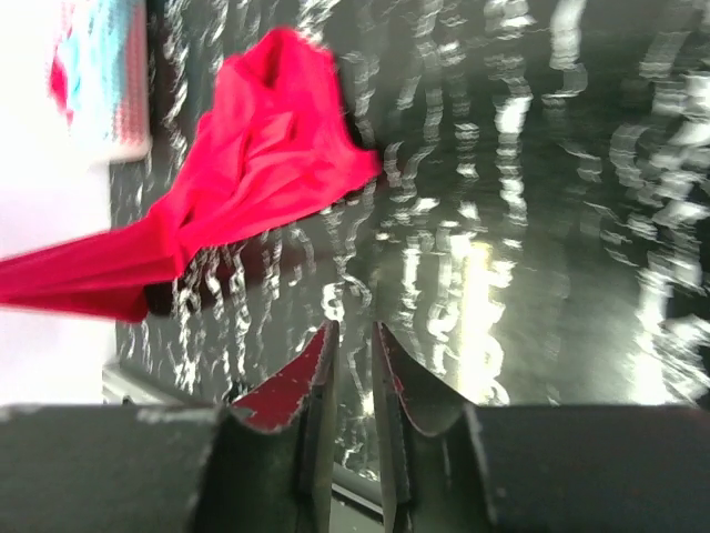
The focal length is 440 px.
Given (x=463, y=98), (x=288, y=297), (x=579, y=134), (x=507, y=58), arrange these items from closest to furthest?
(x=579, y=134) < (x=507, y=58) < (x=463, y=98) < (x=288, y=297)

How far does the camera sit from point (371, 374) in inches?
17.45

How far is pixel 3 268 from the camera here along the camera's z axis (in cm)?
45.8

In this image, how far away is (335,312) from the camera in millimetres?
465

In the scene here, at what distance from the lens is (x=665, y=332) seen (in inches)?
11.27

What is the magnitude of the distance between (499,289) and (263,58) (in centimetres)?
33.8

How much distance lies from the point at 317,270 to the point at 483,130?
22.3 centimetres

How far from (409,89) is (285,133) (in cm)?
13.3

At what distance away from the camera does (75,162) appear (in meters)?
0.759

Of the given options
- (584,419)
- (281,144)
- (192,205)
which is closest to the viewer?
(584,419)

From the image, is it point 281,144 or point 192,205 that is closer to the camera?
point 281,144

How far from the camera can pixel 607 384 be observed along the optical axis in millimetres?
310

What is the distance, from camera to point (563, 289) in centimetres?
32.3

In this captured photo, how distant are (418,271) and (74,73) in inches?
23.58

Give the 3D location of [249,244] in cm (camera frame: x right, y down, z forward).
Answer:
(-13.8, -3.3, 54.4)

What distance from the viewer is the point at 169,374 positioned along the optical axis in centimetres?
69.7

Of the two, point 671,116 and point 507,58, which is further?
point 507,58

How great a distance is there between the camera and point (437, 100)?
0.372 meters

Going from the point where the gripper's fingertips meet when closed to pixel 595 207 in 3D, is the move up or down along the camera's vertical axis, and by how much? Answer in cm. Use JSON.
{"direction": "up", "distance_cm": 6.5}

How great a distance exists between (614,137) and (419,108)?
0.159 meters

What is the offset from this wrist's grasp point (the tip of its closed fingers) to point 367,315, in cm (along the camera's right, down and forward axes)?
(1.0, 2.5, 28.9)

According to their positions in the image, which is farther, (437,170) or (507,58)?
(437,170)

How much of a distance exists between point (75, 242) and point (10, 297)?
91 mm

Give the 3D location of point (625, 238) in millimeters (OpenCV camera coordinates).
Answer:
(183, -23, 296)

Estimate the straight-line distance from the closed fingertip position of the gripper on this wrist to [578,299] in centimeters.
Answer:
23.4

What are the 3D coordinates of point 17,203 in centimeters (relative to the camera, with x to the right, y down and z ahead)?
(-56.5, -11.2, 70.9)

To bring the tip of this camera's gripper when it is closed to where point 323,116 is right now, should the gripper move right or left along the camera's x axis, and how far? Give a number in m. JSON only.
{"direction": "left", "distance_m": 0.033}
